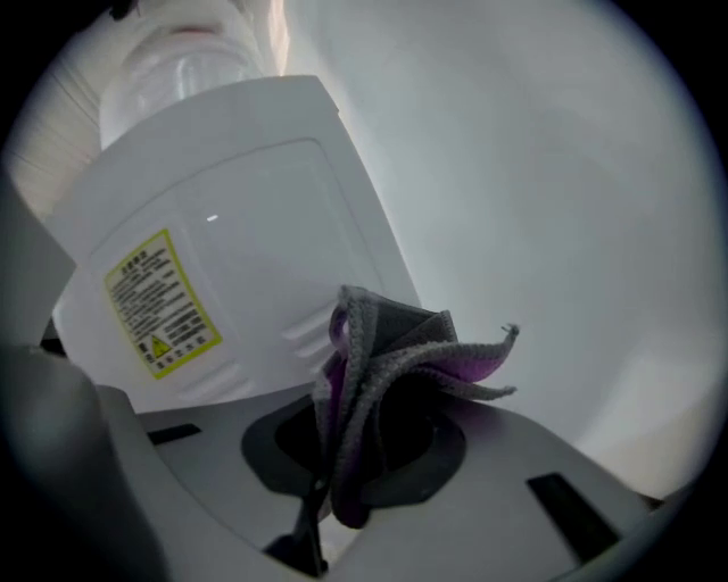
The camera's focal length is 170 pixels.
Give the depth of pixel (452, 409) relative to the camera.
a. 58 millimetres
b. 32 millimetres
a
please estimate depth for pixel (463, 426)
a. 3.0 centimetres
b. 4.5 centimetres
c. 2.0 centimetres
b
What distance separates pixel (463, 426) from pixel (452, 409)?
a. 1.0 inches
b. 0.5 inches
b
